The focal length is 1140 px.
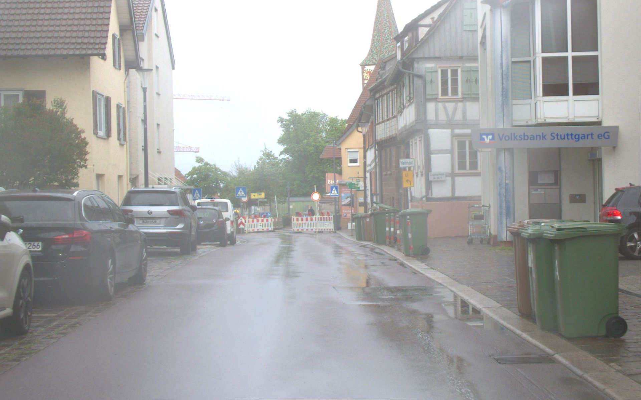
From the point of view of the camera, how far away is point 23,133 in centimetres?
3073

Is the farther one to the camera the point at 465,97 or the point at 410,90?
the point at 410,90

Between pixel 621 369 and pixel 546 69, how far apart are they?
709 inches

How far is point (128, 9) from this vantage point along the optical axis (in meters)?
45.6

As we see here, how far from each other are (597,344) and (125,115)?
35.4m

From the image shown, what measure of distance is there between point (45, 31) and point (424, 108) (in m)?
14.0

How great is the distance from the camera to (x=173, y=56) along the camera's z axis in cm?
5827

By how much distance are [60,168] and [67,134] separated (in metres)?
1.26

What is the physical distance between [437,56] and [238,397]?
35300mm

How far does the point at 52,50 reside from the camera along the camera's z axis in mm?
38340

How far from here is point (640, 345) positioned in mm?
10185

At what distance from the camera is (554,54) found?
90.1ft

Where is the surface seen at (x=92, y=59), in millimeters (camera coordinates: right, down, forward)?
(-7735, -4673, 39279)

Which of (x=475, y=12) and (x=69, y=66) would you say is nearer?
(x=69, y=66)

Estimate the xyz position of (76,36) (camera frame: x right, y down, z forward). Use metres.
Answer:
(-8.21, -5.39, 38.92)

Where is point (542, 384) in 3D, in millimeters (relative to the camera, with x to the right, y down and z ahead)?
(1693, 1421, 8655)

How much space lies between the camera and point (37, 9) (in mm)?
39984

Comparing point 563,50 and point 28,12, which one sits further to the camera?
point 28,12

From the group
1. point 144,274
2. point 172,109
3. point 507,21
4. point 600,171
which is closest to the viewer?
point 144,274

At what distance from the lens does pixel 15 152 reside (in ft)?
99.9

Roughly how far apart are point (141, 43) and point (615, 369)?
3988 cm

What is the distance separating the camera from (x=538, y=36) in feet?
92.8

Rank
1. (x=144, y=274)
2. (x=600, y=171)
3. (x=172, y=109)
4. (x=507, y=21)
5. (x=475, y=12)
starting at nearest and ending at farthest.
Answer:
1. (x=144, y=274)
2. (x=507, y=21)
3. (x=600, y=171)
4. (x=475, y=12)
5. (x=172, y=109)
